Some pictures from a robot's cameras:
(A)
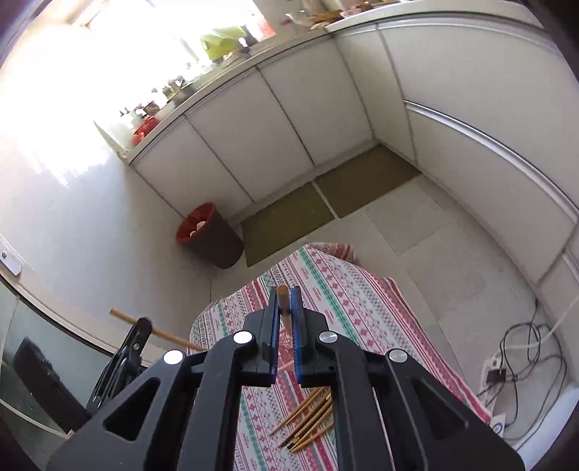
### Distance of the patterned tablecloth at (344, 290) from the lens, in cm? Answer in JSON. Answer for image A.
{"result_cm": 50.9}

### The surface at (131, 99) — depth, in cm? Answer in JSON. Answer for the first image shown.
{"result_cm": 106.9}

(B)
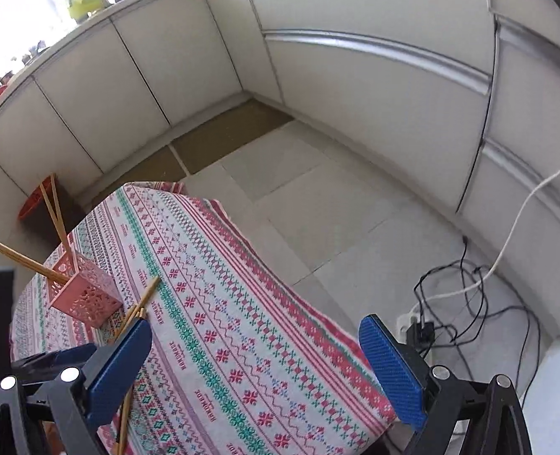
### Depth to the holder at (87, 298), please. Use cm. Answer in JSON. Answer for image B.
{"result_cm": 27.4}

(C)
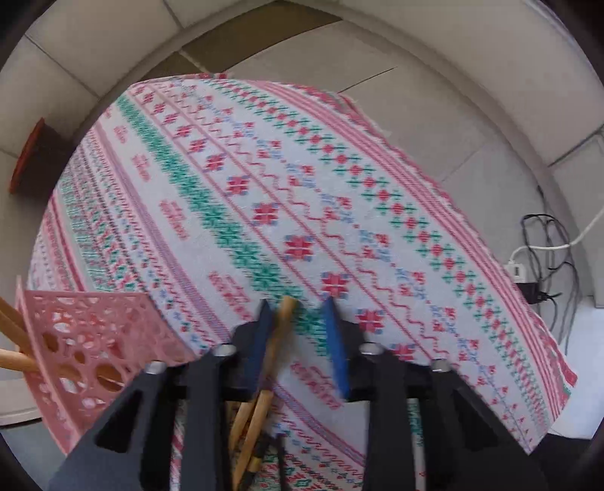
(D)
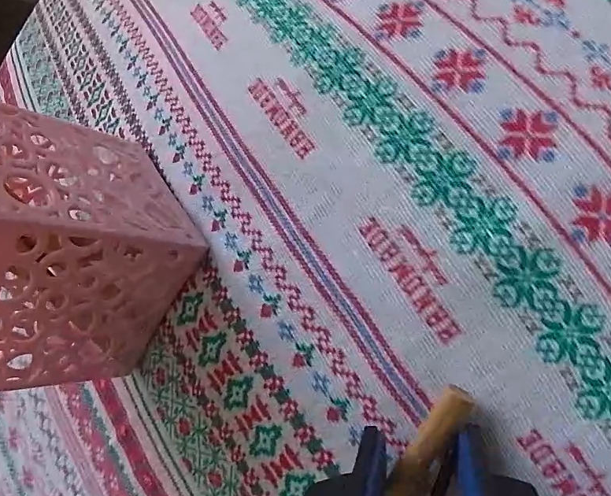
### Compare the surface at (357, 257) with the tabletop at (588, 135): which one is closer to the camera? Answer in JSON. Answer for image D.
{"result": "tabletop at (588, 135)"}

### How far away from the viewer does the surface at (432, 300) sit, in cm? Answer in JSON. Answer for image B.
{"result_cm": 47.0}

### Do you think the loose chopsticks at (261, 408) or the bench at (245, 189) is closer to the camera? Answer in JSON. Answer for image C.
{"result": "loose chopsticks"}

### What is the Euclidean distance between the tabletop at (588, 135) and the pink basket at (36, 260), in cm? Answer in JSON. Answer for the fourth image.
{"result_cm": 14.6}

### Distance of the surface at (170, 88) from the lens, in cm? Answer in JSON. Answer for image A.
{"result_cm": 114.0}

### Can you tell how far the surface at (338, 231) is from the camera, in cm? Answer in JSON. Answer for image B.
{"result_cm": 64.1}

